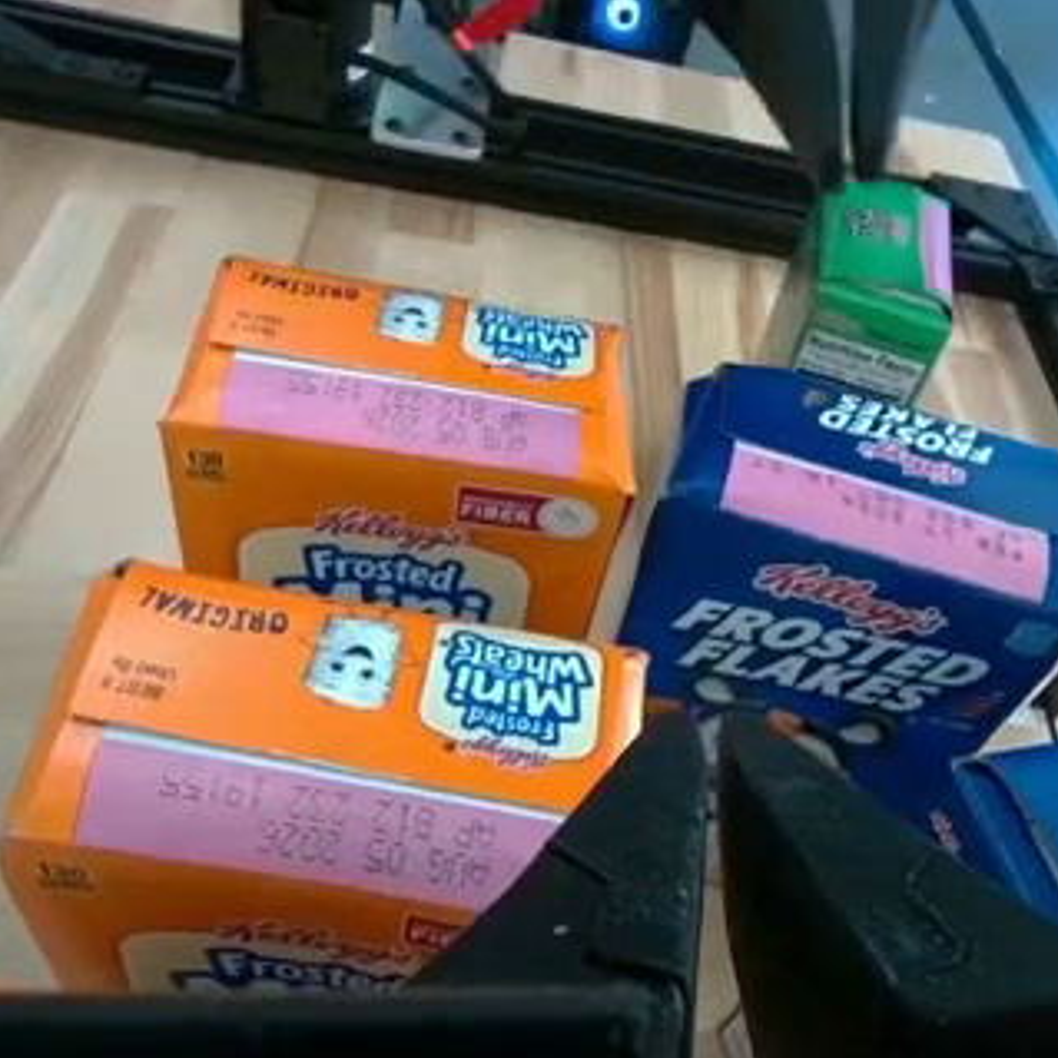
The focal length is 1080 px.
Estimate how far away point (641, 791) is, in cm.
8.5
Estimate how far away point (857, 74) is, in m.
0.159
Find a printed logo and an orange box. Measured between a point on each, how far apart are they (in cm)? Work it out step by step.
Printed logo: pixel (525, 343), depth ≈ 18.1 cm
Orange box: pixel (393, 426), depth ≈ 16.7 cm
Offset in the image plane ≈ 2.5 cm
Depth offset = 18.1 - 16.7 = 1.4 cm
Total distance = sqrt(offset in the image plane^2 + depth offset^2) = sqrt(2.5^2 + 1.4^2) = 2.9 cm
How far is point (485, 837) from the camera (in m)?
0.123
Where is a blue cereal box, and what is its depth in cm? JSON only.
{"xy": [857, 605], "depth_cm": 18.3}
